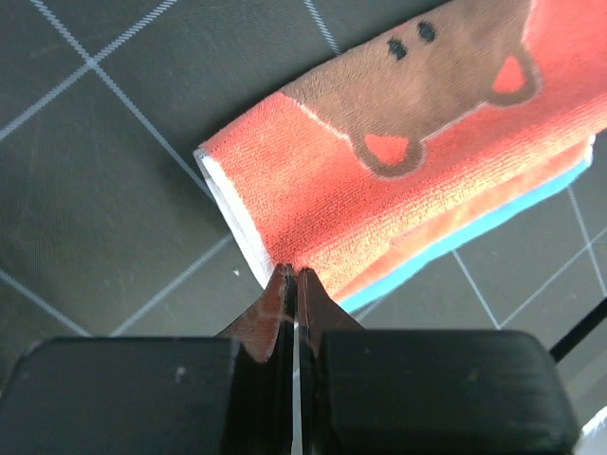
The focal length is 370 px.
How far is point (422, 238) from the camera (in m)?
0.186
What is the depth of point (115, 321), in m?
0.209
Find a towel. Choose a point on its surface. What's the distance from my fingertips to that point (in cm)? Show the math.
Where the fingertips would meet: pixel (296, 275), depth ≈ 14.9 cm
Towel: pixel (446, 118), depth ≈ 19.6 cm
Forward = object depth − fingertip depth = 19.6 − 14.9 = 4.7 cm
Right of the fingertips ≈ 7.8 cm
Down from the fingertips ≈ -7.7 cm
Straight-line distance = √(forward² + right² + down²) = √(4.7² + 7.8² + (-7.7)²) = 11.9 cm
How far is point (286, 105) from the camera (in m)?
0.180
